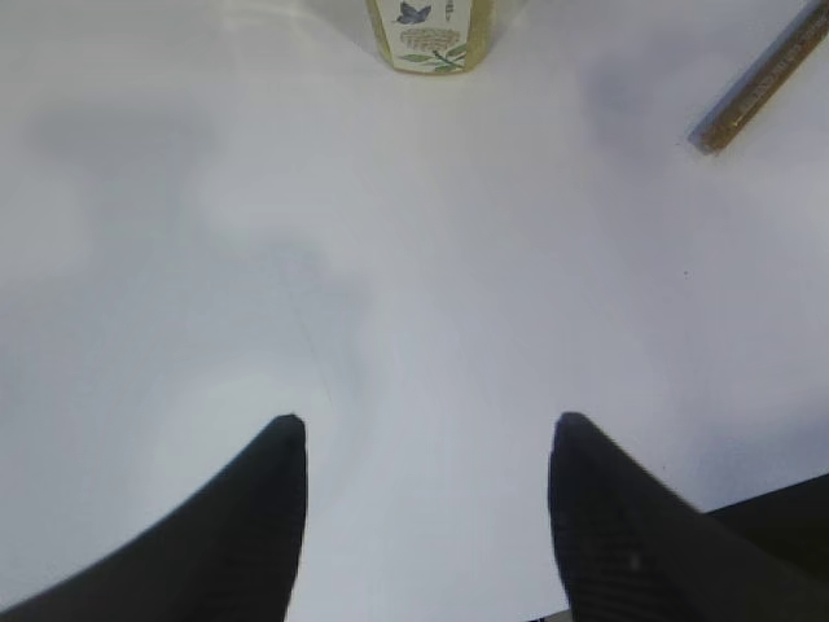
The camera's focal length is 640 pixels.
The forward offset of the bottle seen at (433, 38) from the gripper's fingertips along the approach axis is 22.4 centimeters.
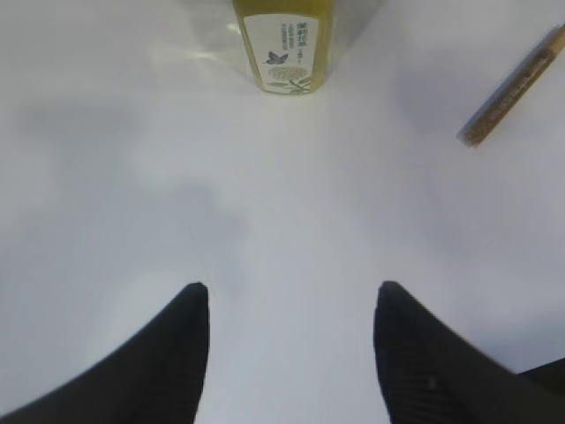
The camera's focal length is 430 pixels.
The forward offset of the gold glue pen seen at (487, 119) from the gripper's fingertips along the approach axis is 24.7 centimeters.
